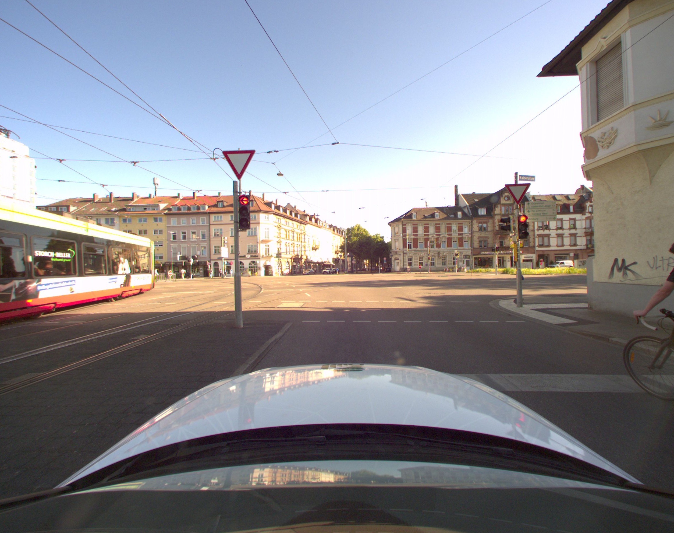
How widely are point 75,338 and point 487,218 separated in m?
65.3

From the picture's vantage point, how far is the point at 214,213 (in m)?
58.4

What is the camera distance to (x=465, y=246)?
58548 mm

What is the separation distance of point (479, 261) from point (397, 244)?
2495 cm

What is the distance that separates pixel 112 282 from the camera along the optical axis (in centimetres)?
1157

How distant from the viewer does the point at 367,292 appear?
45.9ft

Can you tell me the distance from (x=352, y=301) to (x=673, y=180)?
358 inches

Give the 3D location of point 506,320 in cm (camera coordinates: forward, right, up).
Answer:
(703, 458, -144)

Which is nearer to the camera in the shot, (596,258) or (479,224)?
(596,258)

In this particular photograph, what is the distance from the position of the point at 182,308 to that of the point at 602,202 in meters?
13.8

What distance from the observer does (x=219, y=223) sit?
2300 inches

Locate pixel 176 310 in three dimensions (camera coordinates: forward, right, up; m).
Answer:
(9.18, -5.61, -1.51)

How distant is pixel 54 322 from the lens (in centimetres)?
745

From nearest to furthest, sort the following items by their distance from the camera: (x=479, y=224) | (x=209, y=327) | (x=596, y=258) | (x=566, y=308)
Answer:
(x=209, y=327), (x=596, y=258), (x=566, y=308), (x=479, y=224)

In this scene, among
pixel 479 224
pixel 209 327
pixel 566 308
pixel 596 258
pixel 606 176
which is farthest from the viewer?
pixel 479 224

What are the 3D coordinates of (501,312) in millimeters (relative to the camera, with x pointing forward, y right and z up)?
(8101, 5134, -1414)

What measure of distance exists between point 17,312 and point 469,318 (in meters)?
12.4

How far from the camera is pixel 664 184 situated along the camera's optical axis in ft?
19.0

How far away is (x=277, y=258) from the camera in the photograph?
61.3 meters

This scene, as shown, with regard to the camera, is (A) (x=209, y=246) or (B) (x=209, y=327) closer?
(B) (x=209, y=327)

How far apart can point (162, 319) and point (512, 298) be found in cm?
1269

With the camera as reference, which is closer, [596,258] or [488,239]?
[596,258]

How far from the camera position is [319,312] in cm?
837
